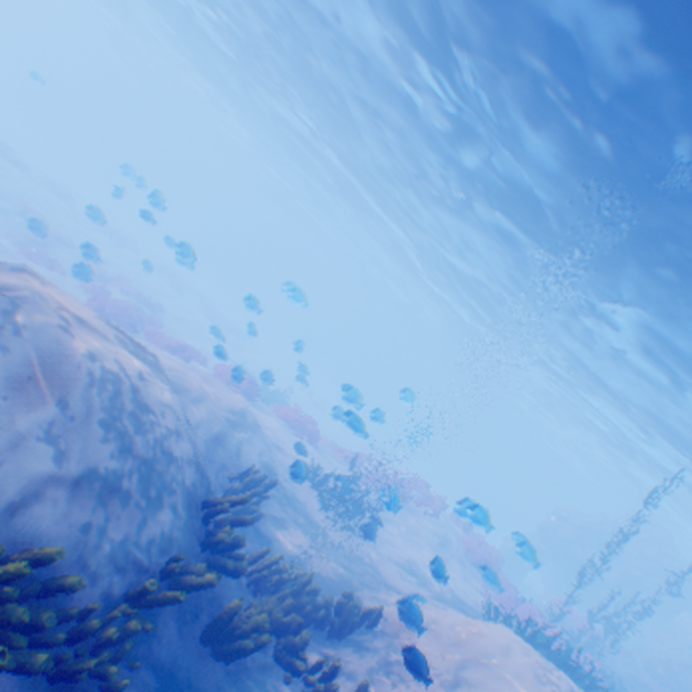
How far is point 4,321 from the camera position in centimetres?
681

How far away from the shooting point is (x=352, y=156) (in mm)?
35535

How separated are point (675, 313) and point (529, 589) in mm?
33543

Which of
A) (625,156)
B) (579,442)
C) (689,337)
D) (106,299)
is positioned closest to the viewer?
(625,156)

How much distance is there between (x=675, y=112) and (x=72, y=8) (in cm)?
8601

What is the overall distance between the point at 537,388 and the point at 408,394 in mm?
36878

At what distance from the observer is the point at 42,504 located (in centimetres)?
626

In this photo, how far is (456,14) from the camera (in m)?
16.2

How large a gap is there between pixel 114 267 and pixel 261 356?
16321mm

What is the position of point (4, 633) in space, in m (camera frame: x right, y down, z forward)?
(-2.63, 2.29, 5.13)

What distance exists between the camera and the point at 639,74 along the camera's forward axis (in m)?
12.4

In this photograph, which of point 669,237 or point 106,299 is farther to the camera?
point 106,299

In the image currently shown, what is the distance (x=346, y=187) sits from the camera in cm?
4373

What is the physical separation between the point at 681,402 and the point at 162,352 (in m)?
20.9

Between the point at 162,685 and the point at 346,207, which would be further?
the point at 346,207

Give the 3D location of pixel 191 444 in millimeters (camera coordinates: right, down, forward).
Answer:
(-2036, 1412, 8939)

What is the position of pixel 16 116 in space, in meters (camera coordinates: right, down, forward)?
(-32.50, -22.36, 73.79)

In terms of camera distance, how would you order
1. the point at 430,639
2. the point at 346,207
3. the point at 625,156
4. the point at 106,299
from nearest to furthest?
the point at 430,639
the point at 625,156
the point at 106,299
the point at 346,207

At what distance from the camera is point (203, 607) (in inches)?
311

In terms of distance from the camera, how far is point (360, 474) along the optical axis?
978 inches

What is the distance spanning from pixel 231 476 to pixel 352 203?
36.6 meters

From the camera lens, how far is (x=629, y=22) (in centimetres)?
1165

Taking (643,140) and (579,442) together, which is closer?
(643,140)
